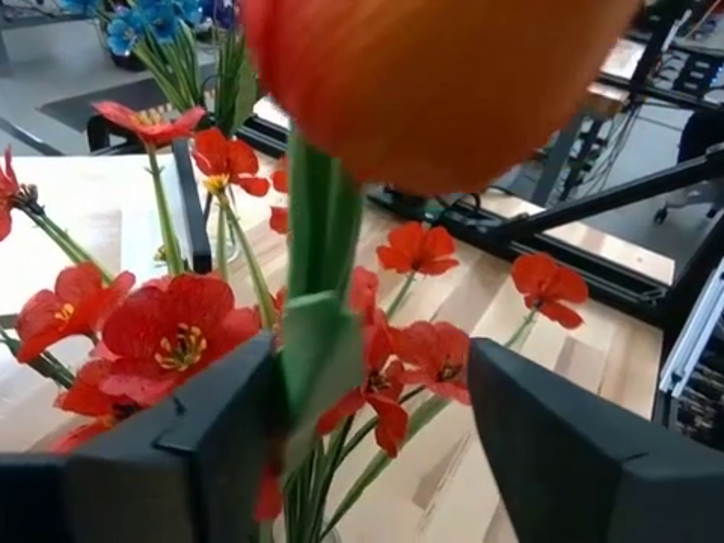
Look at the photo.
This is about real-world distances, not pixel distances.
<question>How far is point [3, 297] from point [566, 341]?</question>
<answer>529 millimetres</answer>
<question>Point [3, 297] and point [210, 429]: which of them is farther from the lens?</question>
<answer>point [3, 297]</answer>
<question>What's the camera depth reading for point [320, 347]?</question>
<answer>89 millimetres</answer>
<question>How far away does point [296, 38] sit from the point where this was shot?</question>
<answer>63 millimetres</answer>
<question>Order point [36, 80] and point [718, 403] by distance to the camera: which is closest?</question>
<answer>point [718, 403]</answer>
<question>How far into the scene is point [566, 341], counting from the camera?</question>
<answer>561 millimetres</answer>
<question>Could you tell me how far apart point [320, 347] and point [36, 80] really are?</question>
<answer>3666 millimetres</answer>
